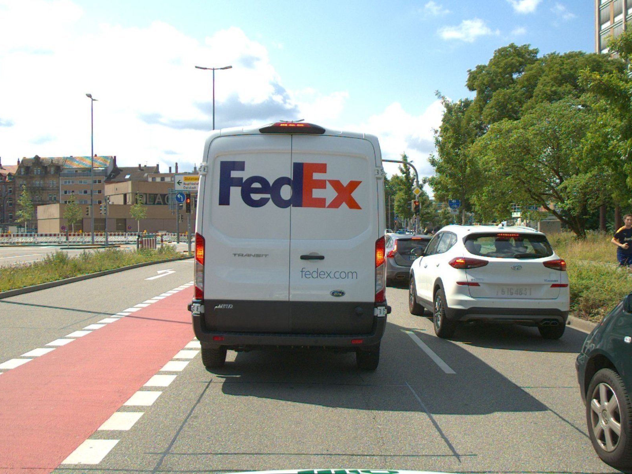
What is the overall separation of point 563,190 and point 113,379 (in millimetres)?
34854

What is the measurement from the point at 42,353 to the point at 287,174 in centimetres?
400

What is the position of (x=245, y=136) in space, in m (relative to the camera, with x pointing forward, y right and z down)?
(6.35, -0.70, -0.95)

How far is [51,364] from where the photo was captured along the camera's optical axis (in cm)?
723

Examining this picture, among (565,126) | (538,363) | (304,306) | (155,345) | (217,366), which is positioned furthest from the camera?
(565,126)

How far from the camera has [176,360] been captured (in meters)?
7.58

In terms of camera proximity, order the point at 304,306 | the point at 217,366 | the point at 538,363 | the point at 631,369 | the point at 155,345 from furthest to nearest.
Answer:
the point at 155,345
the point at 538,363
the point at 217,366
the point at 304,306
the point at 631,369

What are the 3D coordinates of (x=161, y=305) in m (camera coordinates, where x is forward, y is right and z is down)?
(12.86, -3.11, 1.32)

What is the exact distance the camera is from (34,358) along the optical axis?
7562 millimetres

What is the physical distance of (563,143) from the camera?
36.7m

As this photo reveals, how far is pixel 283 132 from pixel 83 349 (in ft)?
13.3

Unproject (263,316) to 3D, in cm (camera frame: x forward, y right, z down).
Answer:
(627, -52, 74)

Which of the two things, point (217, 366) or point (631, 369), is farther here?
point (217, 366)

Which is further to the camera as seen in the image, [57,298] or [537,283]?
[57,298]

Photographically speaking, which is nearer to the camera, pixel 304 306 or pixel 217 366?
pixel 304 306

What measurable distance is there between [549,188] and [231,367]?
33.6 meters

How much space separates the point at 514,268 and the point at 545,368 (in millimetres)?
1756

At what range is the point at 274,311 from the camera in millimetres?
6200

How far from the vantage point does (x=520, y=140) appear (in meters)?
33.4

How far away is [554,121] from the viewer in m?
34.0

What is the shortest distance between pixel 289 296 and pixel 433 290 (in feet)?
15.9

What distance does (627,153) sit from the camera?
9.85 metres

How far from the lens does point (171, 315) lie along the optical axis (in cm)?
1156
